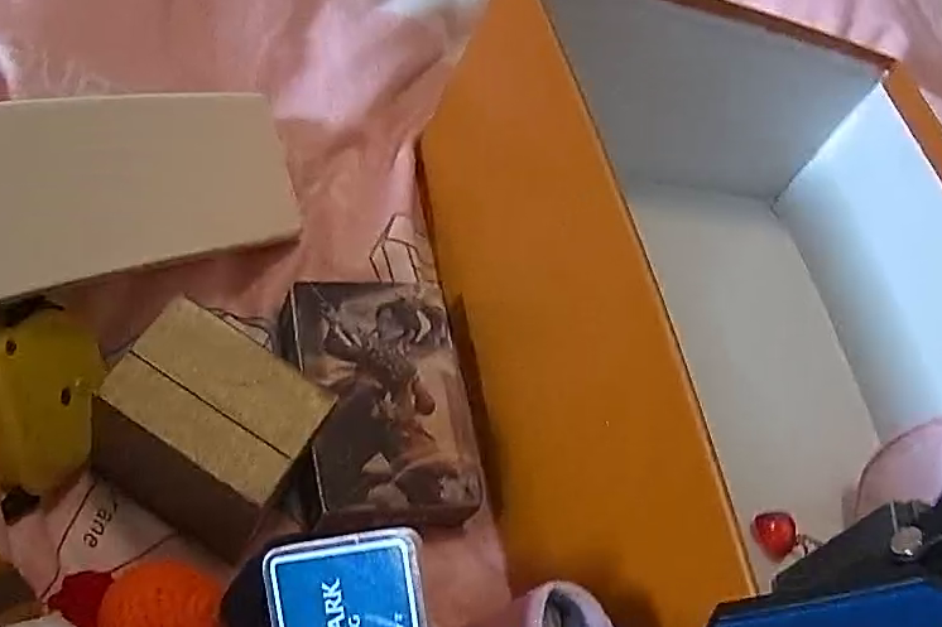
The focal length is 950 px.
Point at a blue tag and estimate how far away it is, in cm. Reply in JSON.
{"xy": [351, 593], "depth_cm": 20.9}
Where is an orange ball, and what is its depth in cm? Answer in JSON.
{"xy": [162, 609], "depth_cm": 24.7}
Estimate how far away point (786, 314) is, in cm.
44.8
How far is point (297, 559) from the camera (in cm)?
21.6
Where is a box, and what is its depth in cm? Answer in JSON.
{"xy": [203, 421], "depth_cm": 25.7}
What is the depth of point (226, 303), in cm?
33.9
